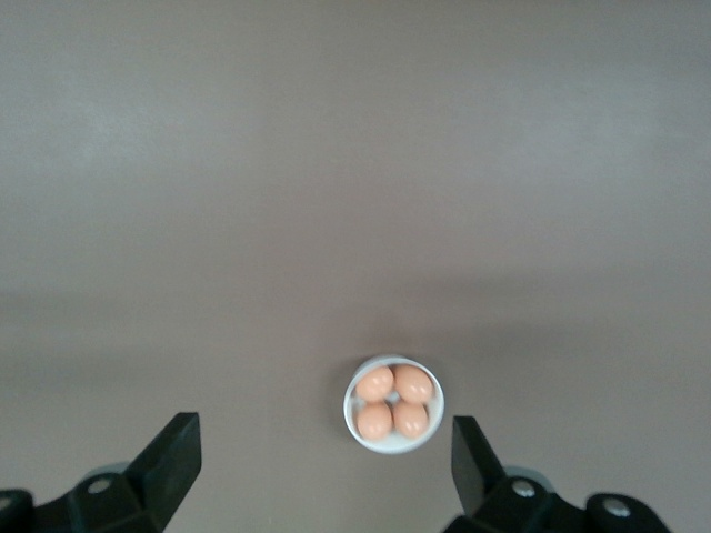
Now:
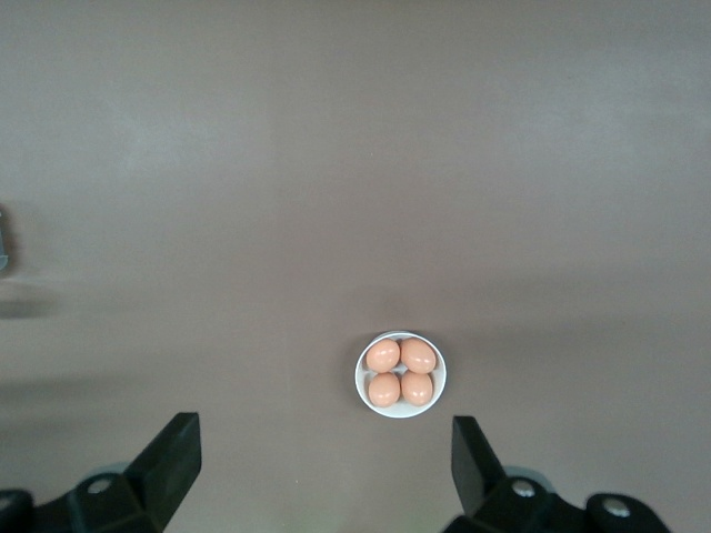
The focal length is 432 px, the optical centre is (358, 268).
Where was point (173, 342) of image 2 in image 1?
[133, 364]
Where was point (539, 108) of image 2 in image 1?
[551, 121]
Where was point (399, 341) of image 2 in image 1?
[392, 367]
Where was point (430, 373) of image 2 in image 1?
[425, 403]
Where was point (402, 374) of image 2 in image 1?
[394, 403]
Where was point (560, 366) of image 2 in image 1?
[557, 395]
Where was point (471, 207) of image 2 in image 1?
[475, 223]
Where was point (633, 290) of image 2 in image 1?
[634, 316]
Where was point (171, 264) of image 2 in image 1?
[134, 274]
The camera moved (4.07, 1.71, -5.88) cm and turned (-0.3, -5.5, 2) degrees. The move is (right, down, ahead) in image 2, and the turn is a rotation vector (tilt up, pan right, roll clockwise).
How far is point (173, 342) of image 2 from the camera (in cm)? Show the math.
Same point in image 1: (133, 364)
Lens distortion: small
Without the rotation = (133, 364) rotated by (0.3, 5.5, -2) degrees = (187, 364)
Shift in y = 364 - 342 = 22 px
Pixels from centre = 364 - 268 = 96 px
Depth = (focal length * move down - pixels from centre * move ahead) / shift = (432 * 1.71 - 96 * (-5.88)) / 22 = (738.72 - (-564.48)) / 22 = 1303.2 / 22 = 59.2 cm
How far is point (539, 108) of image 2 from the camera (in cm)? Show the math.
Same point in image 1: (551, 121)
Lens distortion: small
Without the rotation = (551, 121) rotated by (0.3, 5.5, -2) degrees = (598, 103)
Shift in x = 598 - 539 = 59 px
Pixels from centre = 598 - 358 = 240 px
Depth = (focal length * move right - pixels from centre * move ahead) / shift = (432 * 4.07 - 240 * (-5.88)) / 59 = (1758.24 - (-1411.2)) / 59 = 3169.44 / 59 = 53.7 cm
